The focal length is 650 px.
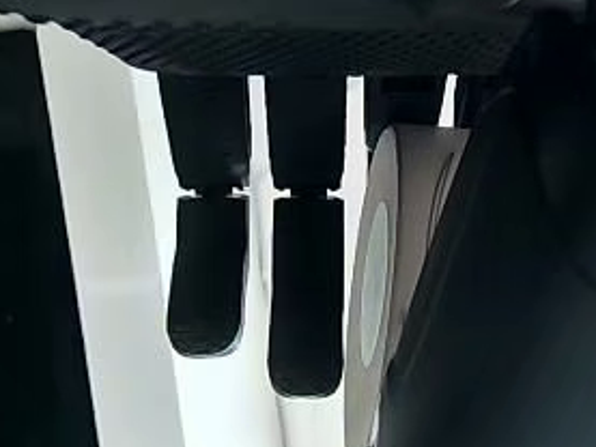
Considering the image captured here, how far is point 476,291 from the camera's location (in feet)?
0.22

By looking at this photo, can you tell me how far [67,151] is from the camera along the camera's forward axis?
1.060 ft

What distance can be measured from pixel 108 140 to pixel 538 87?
0.29 meters

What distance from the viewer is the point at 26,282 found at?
1.176 ft

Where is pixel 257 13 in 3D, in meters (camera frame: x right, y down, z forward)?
(-0.004, -0.019, 0.061)

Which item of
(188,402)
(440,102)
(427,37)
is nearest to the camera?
(427,37)

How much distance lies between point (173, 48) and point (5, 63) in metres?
0.29

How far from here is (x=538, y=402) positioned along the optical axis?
0.216ft

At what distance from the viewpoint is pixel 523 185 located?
60 millimetres

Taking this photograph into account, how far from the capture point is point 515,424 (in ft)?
0.23

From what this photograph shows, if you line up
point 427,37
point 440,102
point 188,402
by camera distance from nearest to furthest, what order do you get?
1. point 427,37
2. point 440,102
3. point 188,402

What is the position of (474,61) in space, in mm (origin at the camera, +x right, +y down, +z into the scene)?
(26, -24, 94)

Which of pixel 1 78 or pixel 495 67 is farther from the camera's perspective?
pixel 1 78

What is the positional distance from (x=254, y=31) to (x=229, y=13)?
2.1 centimetres

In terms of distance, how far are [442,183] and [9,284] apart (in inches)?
12.09

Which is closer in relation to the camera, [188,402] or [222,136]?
[222,136]

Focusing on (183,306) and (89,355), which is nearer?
(183,306)

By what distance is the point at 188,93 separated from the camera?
0.14 metres

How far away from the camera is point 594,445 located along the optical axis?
66 millimetres

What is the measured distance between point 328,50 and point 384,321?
0.05m

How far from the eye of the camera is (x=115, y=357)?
0.34 metres

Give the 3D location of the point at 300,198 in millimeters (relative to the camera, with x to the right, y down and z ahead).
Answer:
(1, -6, 157)

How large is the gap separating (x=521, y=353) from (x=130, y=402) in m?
0.30
